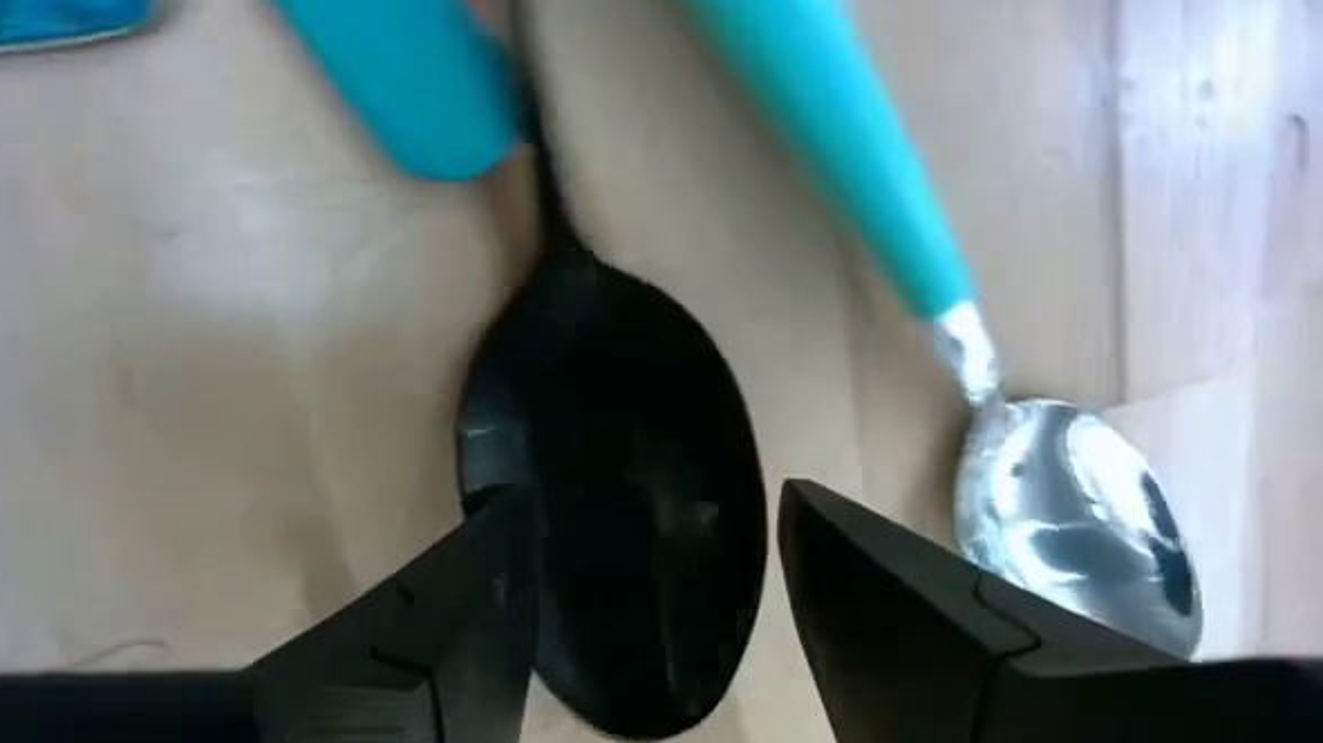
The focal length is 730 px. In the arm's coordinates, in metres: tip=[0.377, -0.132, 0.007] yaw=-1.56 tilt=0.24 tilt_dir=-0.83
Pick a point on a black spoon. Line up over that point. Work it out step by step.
Black spoon: pixel (634, 527)
Going straight down, the gripper lands at: (677, 521)
Error right in the image ≈ -0.006 m
Error up in the image ≈ -0.001 m
Image right, in the arm's axes = (cos(yaw), sin(yaw)) = (cos(-1.56), sin(-1.56)) = (0.011, -1.000)
Image up, in the arm's axes = (-sin(yaw), cos(yaw)) = (1.000, 0.011)
Move = error right · image right + error up · image up = -0.006 · (0.011, -1.000) + (-0.001) · (1.000, 0.011) = (-0.001, 0.006) m
New position = tip + move = (0.377, -0.132) + (-0.001, 0.006) = (0.376, -0.126) m
Length of the move = √((-0.001)² + 0.006²) = 0.006 m
Already lined up (within 0.02 m)? 0.006 < 0.02, so yes
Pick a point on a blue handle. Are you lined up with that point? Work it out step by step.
Blue handle: pixel (399, 81)
Going straight down, the gripper lands at: (677, 521)
Error right in the image ≈ -0.037 m
Error up in the image ≈ 0.062 m
Image right, in the arm's axes = (cos(yaw), sin(yaw)) = (cos(-1.56), sin(-1.56)) = (0.011, -1.000)
Image up, in the arm's axes = (-sin(yaw), cos(yaw)) = (1.000, 0.011)
Move = error right · image right + error up · image up = -0.037 · (0.011, -1.000) + 0.062 · (1.000, 0.011) = (0.062, 0.038) m
New position = tip + move = (0.377, -0.132) + (0.062, 0.038) = (0.439, -0.094) m
Length of the move = √(0.062² + 0.038²) = 0.073 m
Lined up (within 0.02 m)? 0.073 ≥ 0.02, so no
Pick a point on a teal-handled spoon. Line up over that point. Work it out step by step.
Teal-handled spoon: pixel (905, 224)
Going straight down, the gripper lands at: (677, 521)
Error right in the image ≈ 0.038 m
Error up in the image ≈ 0.045 m
Image right, in the arm's axes = (cos(yaw), sin(yaw)) = (cos(-1.56), sin(-1.56)) = (0.011, -1.000)
Image up, in the arm's axes = (-sin(yaw), cos(yaw)) = (1.000, 0.011)
Move = error right · image right + error up · image up = 0.038 · (0.011, -1.000) + 0.045 · (1.000, 0.011) = (0.045, -0.038) m
New position = tip + move = (0.377, -0.132) + (0.045, -0.038) = (0.422, -0.170) m
Length of the move = √(0.045² + (-0.038)²) = 0.059 m
Already lined up (within 0.02 m)? 0.059 ≥ 0.02, so no
